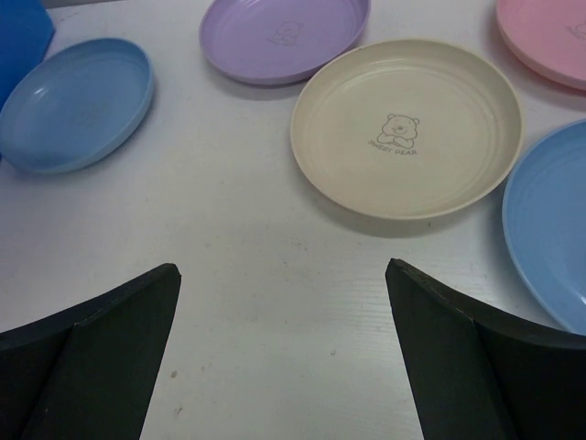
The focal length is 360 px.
> Is the pink plate at (544,31) sitting left or right of the round cream plate at (407,126) in the photo?
Right.
> which way does the pink plate at (544,31) need to move to get to the blue plate at (82,101)? left or right?
Left.
> Tell me whether the blue plate at (82,101) needs to go down or up in the image to reach the pink plate at (544,31).
Up.
> Moving the round cream plate at (407,126) toward the pink plate at (544,31): up or down, as seen in the picture?
Up.
> Would the fingertips end up short of the round cream plate at (407,126) if the gripper moved forward exactly 5.2 in? True or false?
True.
